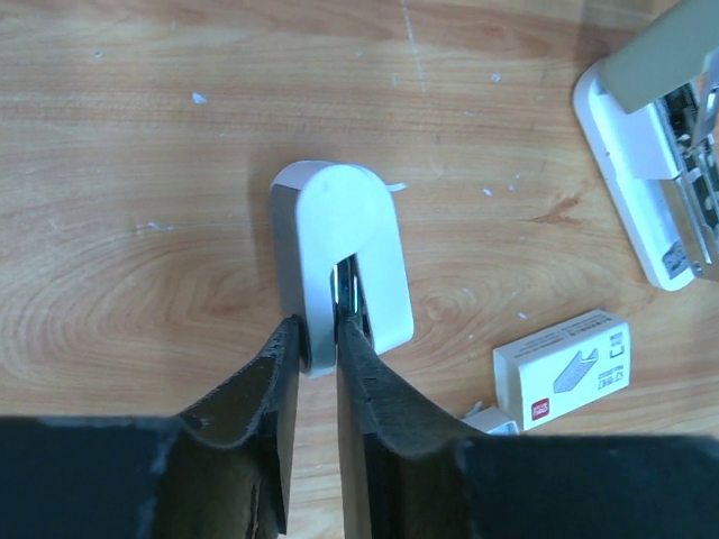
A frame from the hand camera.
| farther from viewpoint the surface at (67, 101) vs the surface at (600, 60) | surface at (600, 60) |
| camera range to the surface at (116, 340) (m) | 0.144 |
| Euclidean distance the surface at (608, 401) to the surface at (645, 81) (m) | 0.144 |
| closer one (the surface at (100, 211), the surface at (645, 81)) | surface at (100, 211) |
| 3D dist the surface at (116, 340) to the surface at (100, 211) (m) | 0.040 |
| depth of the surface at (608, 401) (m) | 0.233 |
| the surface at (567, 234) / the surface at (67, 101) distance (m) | 0.184 |
